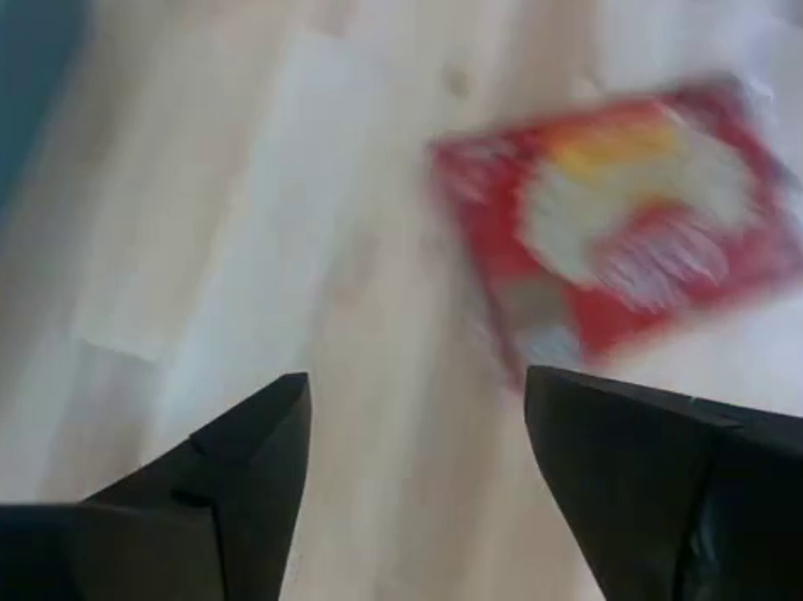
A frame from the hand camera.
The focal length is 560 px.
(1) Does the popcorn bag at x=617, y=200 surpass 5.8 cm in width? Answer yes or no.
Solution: Yes
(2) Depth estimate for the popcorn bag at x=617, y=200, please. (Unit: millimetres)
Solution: 245 mm
